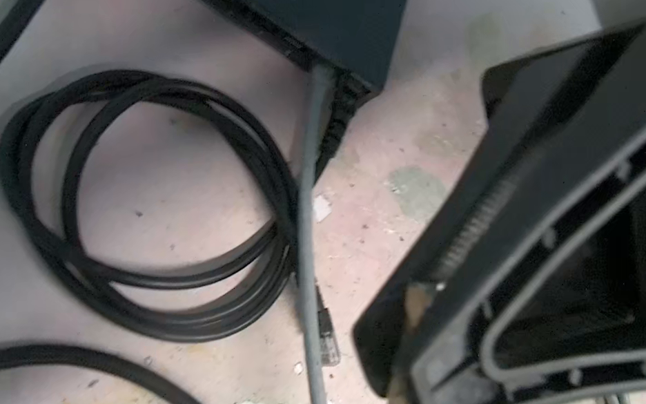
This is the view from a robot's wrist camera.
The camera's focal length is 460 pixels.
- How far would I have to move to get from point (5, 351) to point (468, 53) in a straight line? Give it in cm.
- Just about 28.7 centimetres.
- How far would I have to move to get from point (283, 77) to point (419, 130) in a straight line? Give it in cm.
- Just about 8.5 centimetres.
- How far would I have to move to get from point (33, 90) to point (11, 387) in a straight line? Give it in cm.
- Just about 10.1 centimetres.
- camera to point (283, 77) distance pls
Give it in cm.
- Around 24.4 centimetres.
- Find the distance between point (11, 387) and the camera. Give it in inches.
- The camera is 6.5 inches from point (11, 387).
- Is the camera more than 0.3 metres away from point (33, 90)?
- no
